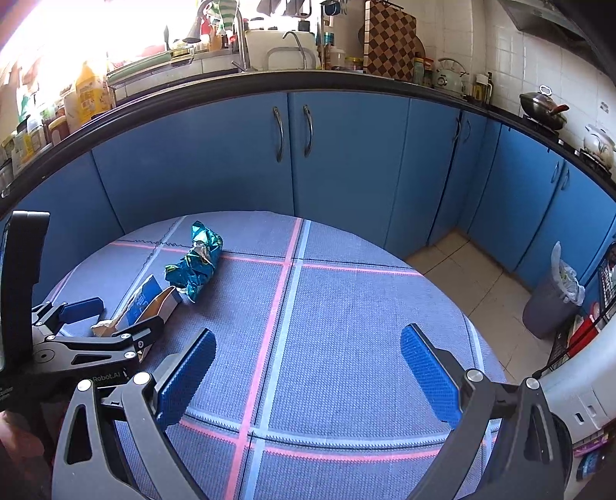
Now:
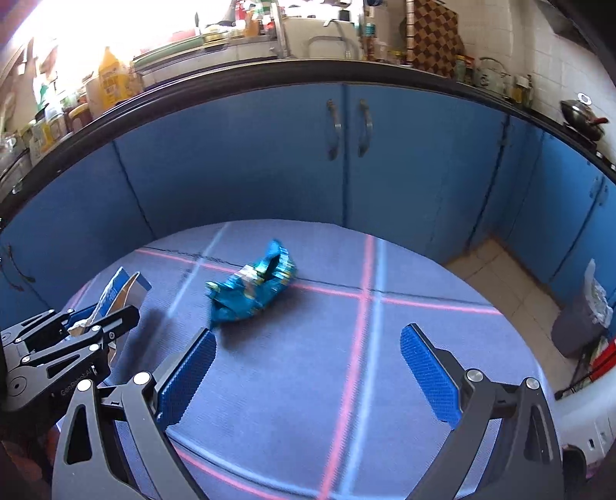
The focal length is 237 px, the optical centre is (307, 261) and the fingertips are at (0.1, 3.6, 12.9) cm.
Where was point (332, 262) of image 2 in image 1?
[262, 238]
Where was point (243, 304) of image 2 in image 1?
[195, 280]
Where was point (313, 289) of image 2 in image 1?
[245, 260]
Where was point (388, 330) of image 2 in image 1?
[306, 289]
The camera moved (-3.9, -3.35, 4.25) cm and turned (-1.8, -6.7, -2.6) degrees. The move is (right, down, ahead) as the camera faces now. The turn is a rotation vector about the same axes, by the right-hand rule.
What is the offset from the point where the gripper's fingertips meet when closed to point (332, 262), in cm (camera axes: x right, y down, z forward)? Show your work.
Same point in image 1: (262, 238)
Lens distortion: small
Without the rotation = (262, 238) rotated by (1.8, 6.7, 2.6) degrees = (291, 229)
Disparity in x = 291 − 332 = -41 px
Pixels from centre = 291 − 307 = -16 px
Depth = (focal length × move right − pixels from centre × move ahead) ÷ disparity = (237 × (-3.9) − (-16) × 4.25) ÷ (-41) = (-924.3 − (-68)) ÷ (-41) = -856.3 ÷ (-41) = 20.9 cm
Right of the camera = (x − centre x) × depth ÷ focal length = (332 − 307) × 20.9 ÷ 237 = 2.2 cm
Down from the camera = (y − centre y) × depth ÷ focal length = (262 − 261) × 20.9 ÷ 237 = 0.1 cm
Offset = (right, down, depth) − fingertips = (2.2, 0.1, 20.9) − (0.1, 3.6, 12.9) = (2.1, -3.5, 8.0) cm
Would the fingertips close on that exact spot? no
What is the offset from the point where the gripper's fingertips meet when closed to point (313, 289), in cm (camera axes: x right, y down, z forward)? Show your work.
Same point in image 1: (245, 260)
Lens distortion: small
Without the rotation = (245, 260) rotated by (1.8, 6.7, 2.6) degrees = (274, 251)
Disparity in x = 274 − 313 = -39 px
Pixels from centre = 274 − 307 = -33 px
Depth = (focal length × move right − pixels from centre × move ahead) ÷ disparity = (237 × (-3.9) − (-33) × 4.25) ÷ (-39) = (-924.3 − (-140.25)) ÷ (-39) = -784.05 ÷ (-39) = 20.1 cm
Right of the camera = (x − centre x) × depth ÷ focal length = (313 − 307) × 20.1 ÷ 237 = 0.5 cm
Down from the camera = (y − centre y) × depth ÷ focal length = (289 − 261) × 20.1 ÷ 237 = 2.4 cm
Offset = (right, down, depth) − fingertips = (0.5, 2.4, 20.1) − (0.1, 3.6, 12.9) = (0.4, -1.2, 7.2) cm
Would the fingertips close on that exact spot? no
